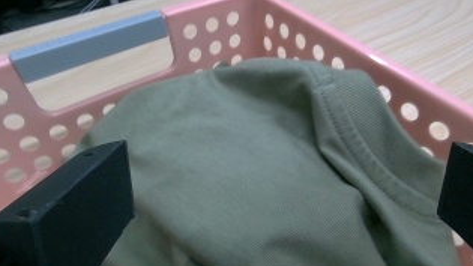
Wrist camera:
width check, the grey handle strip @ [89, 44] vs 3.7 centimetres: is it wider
no

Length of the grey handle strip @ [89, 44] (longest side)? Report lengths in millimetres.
roughly 78 millimetres

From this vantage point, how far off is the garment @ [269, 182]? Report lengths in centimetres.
roughly 12.5 centimetres

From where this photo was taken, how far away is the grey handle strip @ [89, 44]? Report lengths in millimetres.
roughly 171 millimetres

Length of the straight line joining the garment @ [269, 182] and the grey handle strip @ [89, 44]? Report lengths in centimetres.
roughly 12.3 centimetres

